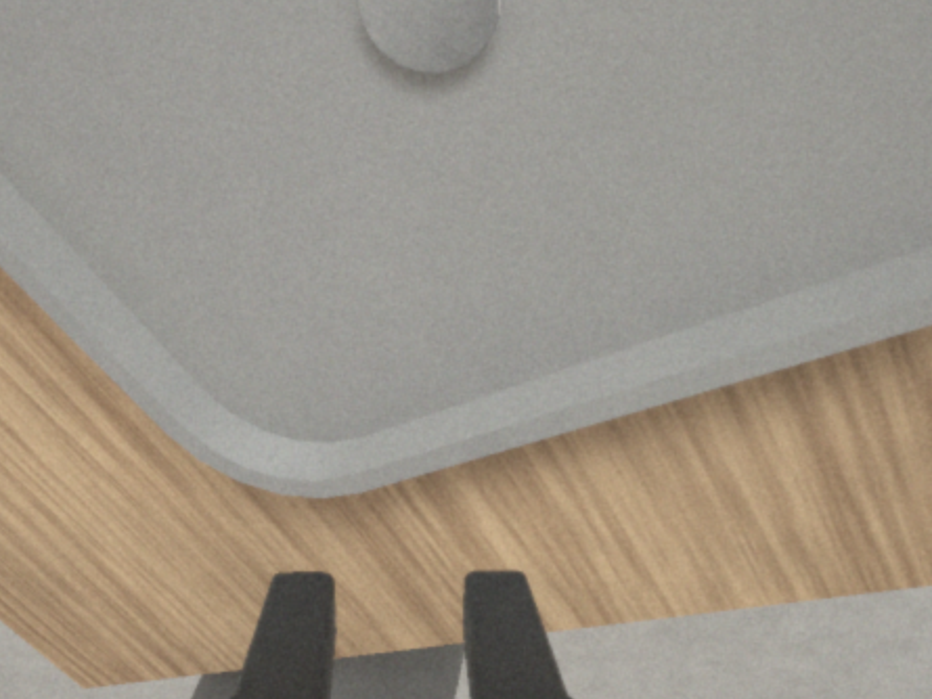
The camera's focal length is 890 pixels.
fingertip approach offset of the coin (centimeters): 1.0
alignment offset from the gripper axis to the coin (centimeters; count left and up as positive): (-0.4, +8.7)
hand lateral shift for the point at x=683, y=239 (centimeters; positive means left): -4.2
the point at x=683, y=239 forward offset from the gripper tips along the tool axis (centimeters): 1.3
